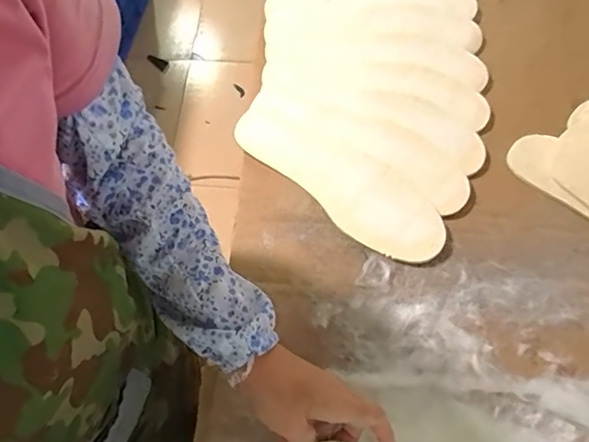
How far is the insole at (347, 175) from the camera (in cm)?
55.5
